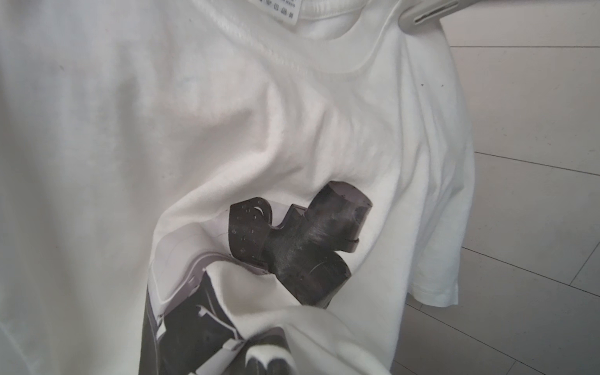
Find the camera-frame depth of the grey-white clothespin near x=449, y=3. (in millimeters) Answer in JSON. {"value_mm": 224}
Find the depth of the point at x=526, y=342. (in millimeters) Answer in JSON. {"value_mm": 399}
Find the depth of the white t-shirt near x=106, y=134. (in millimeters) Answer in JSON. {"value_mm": 104}
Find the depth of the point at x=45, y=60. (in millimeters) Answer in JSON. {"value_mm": 89}
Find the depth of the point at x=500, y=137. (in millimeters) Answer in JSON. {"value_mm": 388}
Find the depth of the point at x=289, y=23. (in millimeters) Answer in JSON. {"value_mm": 178}
